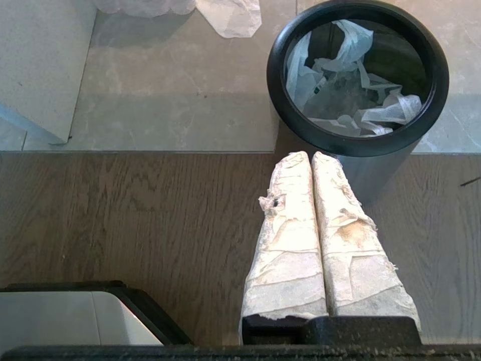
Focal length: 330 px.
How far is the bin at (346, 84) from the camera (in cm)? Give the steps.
True size ≈ 21.6 cm
Edges: (273, 43), (427, 131)
Apparent size = √((427 − 273)² + (131 − 43)²) = 177 px
Depth = focal length × true size / apparent size = 330 × 21.6 / 177 = 40.3 cm
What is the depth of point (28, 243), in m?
0.69
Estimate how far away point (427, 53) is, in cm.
39.9
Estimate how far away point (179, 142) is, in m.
0.74
